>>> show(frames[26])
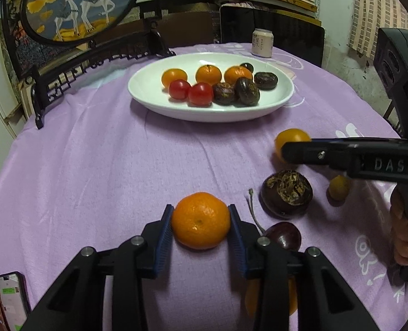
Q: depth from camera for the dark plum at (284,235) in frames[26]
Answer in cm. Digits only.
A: 9
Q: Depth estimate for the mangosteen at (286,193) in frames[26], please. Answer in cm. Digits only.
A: 11
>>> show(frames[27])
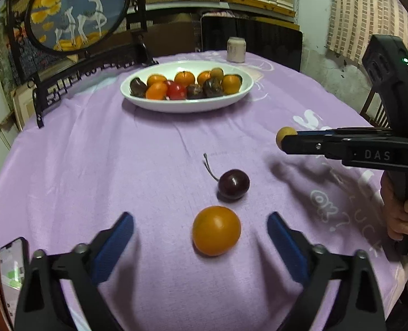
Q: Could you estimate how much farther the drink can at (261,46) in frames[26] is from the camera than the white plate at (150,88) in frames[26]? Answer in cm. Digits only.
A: 15
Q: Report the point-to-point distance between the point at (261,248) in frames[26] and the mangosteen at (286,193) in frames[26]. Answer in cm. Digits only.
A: 6
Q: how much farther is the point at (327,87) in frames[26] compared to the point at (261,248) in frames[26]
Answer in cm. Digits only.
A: 22
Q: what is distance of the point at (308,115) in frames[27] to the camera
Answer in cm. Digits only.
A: 27
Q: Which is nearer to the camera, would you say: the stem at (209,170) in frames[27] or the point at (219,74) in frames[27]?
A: stem at (209,170) in frames[27]
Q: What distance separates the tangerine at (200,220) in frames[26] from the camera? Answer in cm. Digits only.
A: 10
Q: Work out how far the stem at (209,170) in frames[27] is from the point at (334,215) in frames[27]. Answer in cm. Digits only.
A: 15
